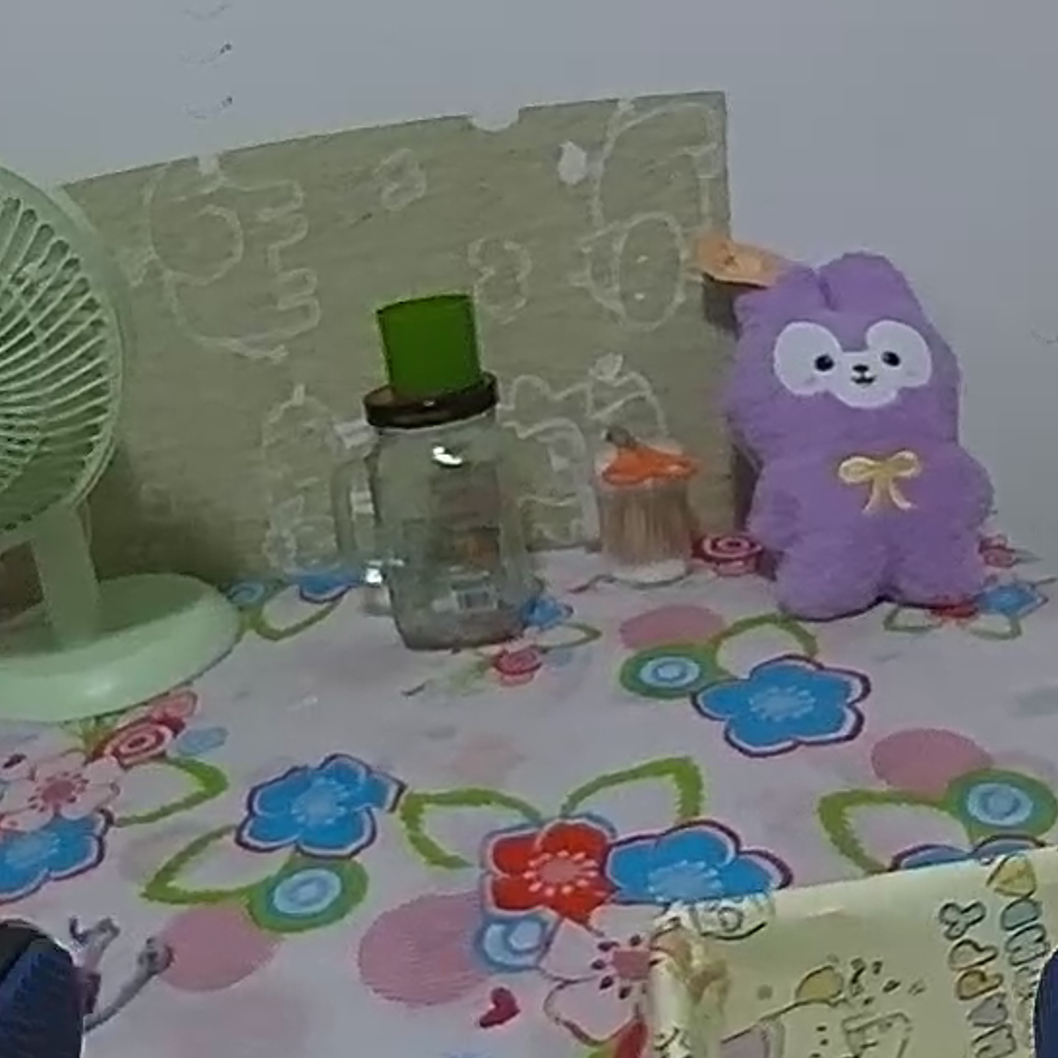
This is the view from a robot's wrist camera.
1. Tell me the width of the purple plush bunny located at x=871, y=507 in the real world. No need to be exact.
Roughly 0.12 meters.
